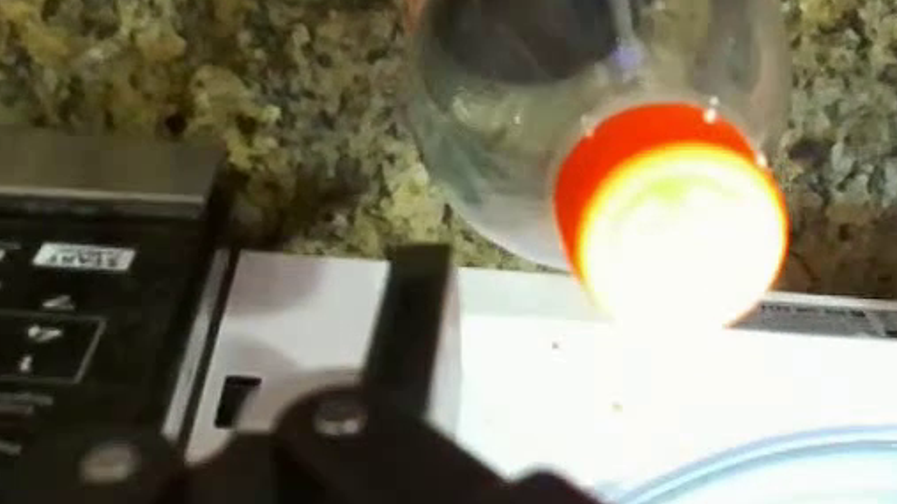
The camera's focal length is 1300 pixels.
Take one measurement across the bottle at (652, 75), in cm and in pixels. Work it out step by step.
Real size ~ 6.8 cm
Endpoints: (409, 75), (786, 75)
Apparent size = 786 - 409 = 377 px
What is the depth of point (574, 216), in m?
0.17
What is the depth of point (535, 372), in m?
0.36
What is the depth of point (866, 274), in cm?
43.0
